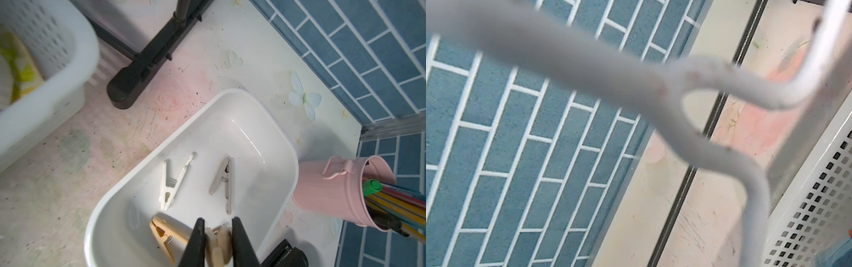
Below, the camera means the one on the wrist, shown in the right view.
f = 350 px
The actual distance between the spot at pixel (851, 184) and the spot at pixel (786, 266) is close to ten centimetres.
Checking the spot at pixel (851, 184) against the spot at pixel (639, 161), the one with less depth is the spot at pixel (851, 184).
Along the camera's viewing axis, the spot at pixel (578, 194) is sixty-one centimetres out.
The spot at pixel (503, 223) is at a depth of fifty-seven centimetres.
